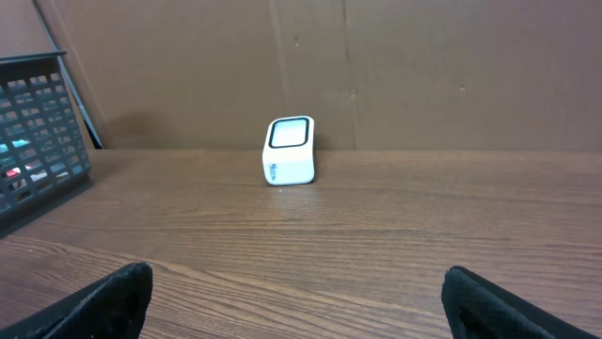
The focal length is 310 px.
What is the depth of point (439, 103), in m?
0.55
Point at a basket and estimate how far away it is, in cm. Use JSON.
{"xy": [39, 141], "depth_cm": 56.1}
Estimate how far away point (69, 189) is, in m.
0.63
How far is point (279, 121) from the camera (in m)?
0.60
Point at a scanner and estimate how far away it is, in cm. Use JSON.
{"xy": [289, 150], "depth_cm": 53.0}
